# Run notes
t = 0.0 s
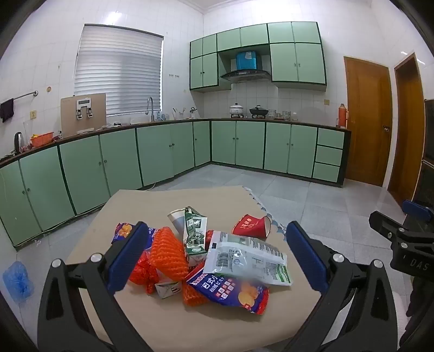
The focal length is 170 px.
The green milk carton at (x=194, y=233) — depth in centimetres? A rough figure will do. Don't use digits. thirty centimetres
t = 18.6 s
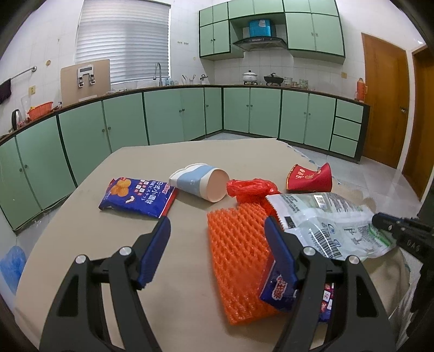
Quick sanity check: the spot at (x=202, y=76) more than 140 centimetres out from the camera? yes
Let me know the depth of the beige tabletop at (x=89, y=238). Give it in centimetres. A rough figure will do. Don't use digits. seventeen centimetres
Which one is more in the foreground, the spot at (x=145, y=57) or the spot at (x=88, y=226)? the spot at (x=88, y=226)
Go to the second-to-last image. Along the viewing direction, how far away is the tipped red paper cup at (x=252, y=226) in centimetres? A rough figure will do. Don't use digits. thirty-seven centimetres
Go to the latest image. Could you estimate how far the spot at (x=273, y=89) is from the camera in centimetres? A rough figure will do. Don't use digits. one hundred eighty-seven centimetres
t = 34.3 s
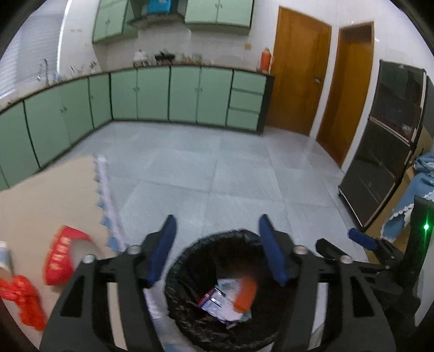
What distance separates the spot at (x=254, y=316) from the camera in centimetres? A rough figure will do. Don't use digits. thirty-seven centimetres
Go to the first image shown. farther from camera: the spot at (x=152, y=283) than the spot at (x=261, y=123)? no
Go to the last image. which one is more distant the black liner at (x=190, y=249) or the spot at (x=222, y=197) the spot at (x=222, y=197)
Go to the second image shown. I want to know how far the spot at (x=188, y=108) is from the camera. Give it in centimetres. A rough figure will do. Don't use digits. one hundred eighty-eight centimetres
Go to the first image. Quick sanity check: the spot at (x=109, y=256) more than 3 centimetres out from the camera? yes
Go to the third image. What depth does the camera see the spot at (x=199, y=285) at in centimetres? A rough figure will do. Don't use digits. forty-two centimetres
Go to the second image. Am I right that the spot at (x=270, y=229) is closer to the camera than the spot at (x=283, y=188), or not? yes
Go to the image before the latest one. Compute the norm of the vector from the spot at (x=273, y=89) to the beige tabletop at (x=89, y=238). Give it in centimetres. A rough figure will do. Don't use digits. two hundred twenty-seven centimetres
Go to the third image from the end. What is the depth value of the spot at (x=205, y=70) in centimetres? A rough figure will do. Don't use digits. two hundred forty-four centimetres
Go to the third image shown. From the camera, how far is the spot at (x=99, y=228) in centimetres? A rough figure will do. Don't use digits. seventeen centimetres
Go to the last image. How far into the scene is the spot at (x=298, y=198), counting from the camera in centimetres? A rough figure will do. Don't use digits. one hundred eight centimetres
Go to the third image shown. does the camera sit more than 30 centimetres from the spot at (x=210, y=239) yes
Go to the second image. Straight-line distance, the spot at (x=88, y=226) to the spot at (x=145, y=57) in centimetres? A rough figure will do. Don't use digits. two hundred thirty-two centimetres
